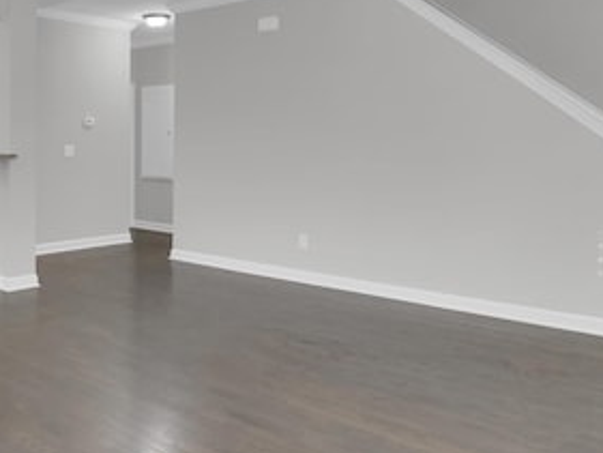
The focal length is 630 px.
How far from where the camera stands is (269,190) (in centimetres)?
605

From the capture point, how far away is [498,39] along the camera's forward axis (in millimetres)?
6261

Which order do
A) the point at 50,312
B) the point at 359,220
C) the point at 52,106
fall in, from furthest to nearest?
1. the point at 52,106
2. the point at 359,220
3. the point at 50,312

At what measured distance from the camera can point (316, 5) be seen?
18.3ft

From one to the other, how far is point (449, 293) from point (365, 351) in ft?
4.45

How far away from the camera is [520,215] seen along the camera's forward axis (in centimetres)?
495

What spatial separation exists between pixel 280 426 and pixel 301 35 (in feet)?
12.4

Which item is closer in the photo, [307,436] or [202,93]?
[307,436]

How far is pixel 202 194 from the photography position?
6506 millimetres

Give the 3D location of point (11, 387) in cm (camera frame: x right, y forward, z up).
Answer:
(-151, 317, -84)

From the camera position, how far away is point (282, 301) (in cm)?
524

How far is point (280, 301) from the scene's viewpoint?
5241 mm

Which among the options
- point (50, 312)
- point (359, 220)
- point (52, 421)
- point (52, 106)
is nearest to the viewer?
point (52, 421)

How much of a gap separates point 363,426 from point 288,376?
0.65 meters

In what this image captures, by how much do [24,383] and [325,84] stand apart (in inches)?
141

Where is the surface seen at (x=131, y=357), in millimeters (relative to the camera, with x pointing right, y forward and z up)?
(-1024, 3734, -773)

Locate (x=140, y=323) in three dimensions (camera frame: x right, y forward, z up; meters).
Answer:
(-1.15, 4.42, -0.68)

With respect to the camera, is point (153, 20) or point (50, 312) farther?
point (153, 20)

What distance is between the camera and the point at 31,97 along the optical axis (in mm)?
5092

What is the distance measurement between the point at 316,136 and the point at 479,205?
4.87 feet

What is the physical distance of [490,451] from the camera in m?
2.94

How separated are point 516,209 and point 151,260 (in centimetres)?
360

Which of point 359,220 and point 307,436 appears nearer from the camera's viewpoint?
point 307,436
